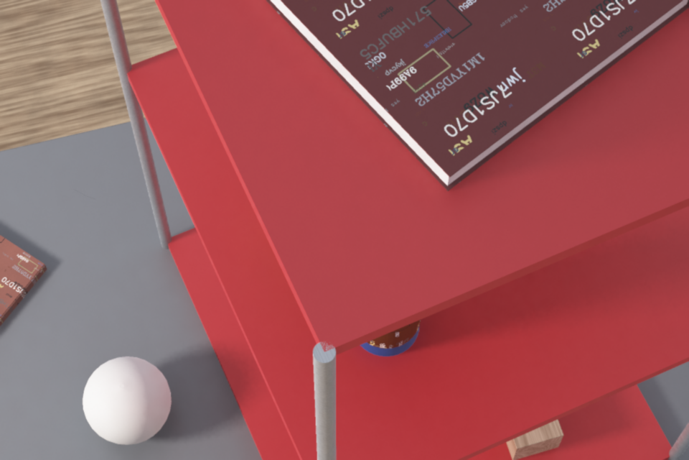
### At what distance from the camera does the ball at 127,400 appear, in metres?
~1.24 metres

### In the actual world, the surface at 322,302 is how far from the ball at 127,400, in metres?
~0.56 metres

### How far off is the surface at 52,369 from the surface at 311,16, in metres?
~0.65 metres

### What's the as-the-crow-flies distance from the surface at 671,208 to the surface at 4,287, in metres?
~0.76 metres

### distance from camera to the surface at 4,287, in metres?
~1.34 metres

### From the surface at 630,458, how far is the surface at 31,268, in metres?
~0.53 metres

### How far away does the surface at 31,268 sit from the point where this was shot, in metres?
~1.35 metres

